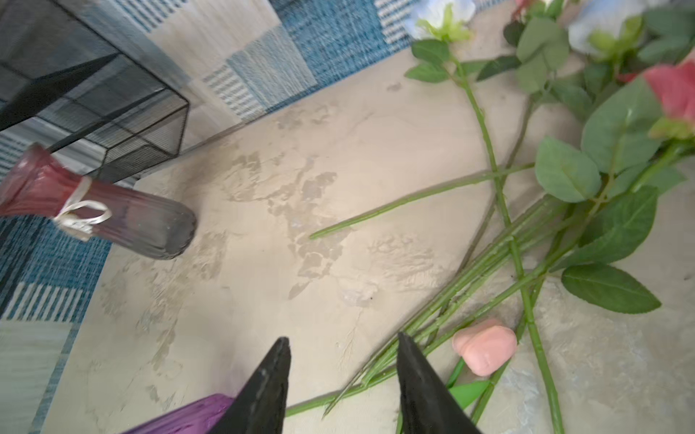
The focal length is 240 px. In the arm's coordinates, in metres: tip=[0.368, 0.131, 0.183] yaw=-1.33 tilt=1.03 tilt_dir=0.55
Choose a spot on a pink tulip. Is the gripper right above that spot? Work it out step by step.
Pink tulip: pixel (486, 342)
Where the gripper would land: (423, 351)
Offset right in the picture ≈ 0.053 m
Offset up in the picture ≈ 0.005 m
Picture right, in the arm's axes = (cos(yaw), sin(yaw)) = (cos(-1.33), sin(-1.33)) = (0.238, -0.971)
Picture up, in the arm's axes = (-sin(yaw), cos(yaw)) = (0.971, 0.238)
Move = offset right × picture right + offset up × picture up = 0.053 × (0.238, -0.971) + 0.005 × (0.971, 0.238) = (0.017, -0.050) m
Target = tip + move = (0.368, 0.131) + (0.017, -0.050) = (0.385, 0.081) m
Length of the move = √(0.017² + (-0.050)²) = 0.053 m
Lined up (within 0.02 m)? 0.053 ≥ 0.02, so no
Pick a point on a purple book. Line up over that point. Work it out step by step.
Purple book: pixel (192, 419)
Where the gripper would land: (423, 351)
Offset right in the picture ≈ -0.212 m
Offset up in the picture ≈ -0.052 m
Picture right, in the arm's axes = (cos(yaw), sin(yaw)) = (cos(-1.33), sin(-1.33)) = (0.238, -0.971)
Picture up, in the arm's axes = (-sin(yaw), cos(yaw)) = (0.971, 0.238)
Move = offset right × picture right + offset up × picture up = -0.212 × (0.238, -0.971) + (-0.052) × (0.971, 0.238) = (-0.101, 0.193) m
Target = tip + move = (0.368, 0.131) + (-0.101, 0.193) = (0.267, 0.324) m
Length of the move = √((-0.101)² + 0.193²) = 0.218 m
Lined up to begin with (within 0.02 m)? 0.218 ≥ 0.02, so no
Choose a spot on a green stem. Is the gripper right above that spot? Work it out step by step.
Green stem: pixel (469, 179)
Where the gripper would land: (423, 351)
Offset right in the picture ≈ 0.074 m
Offset up in the picture ≈ 0.153 m
Picture right, in the arm's axes = (cos(yaw), sin(yaw)) = (cos(-1.33), sin(-1.33)) = (0.238, -0.971)
Picture up, in the arm's axes = (-sin(yaw), cos(yaw)) = (0.971, 0.238)
Move = offset right × picture right + offset up × picture up = 0.074 × (0.238, -0.971) + 0.153 × (0.971, 0.238) = (0.166, -0.035) m
Target = tip + move = (0.368, 0.131) + (0.166, -0.035) = (0.534, 0.096) m
Length of the move = √(0.166² + (-0.035)²) = 0.170 m
Lined up (within 0.02 m)? 0.170 ≥ 0.02, so no
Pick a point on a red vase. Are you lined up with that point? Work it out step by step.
Red vase: pixel (150, 225)
Where the gripper would land: (423, 351)
Offset right in the picture ≈ -0.392 m
Offset up in the picture ≈ 0.174 m
Picture right, in the arm's axes = (cos(yaw), sin(yaw)) = (cos(-1.33), sin(-1.33)) = (0.238, -0.971)
Picture up, in the arm's axes = (-sin(yaw), cos(yaw)) = (0.971, 0.238)
Move = offset right × picture right + offset up × picture up = -0.392 × (0.238, -0.971) + 0.174 × (0.971, 0.238) = (0.076, 0.422) m
Target = tip + move = (0.368, 0.131) + (0.076, 0.422) = (0.444, 0.553) m
Length of the move = √(0.076² + 0.422²) = 0.429 m
Lined up (within 0.02 m)? 0.429 ≥ 0.02, so no
